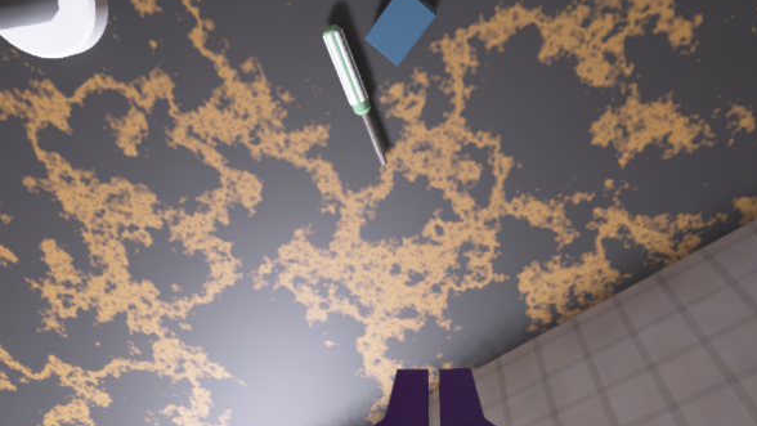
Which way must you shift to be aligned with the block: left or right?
left

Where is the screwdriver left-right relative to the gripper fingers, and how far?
left: 0.062 metres

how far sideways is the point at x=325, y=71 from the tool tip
left: 0.085 metres

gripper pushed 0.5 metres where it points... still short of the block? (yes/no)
no

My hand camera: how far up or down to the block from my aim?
up: 0.069 metres

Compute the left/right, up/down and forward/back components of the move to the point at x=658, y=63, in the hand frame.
right: 0.175 metres, then up: 0.038 metres, then forward: 0.327 metres

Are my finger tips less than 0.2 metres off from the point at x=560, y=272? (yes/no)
no

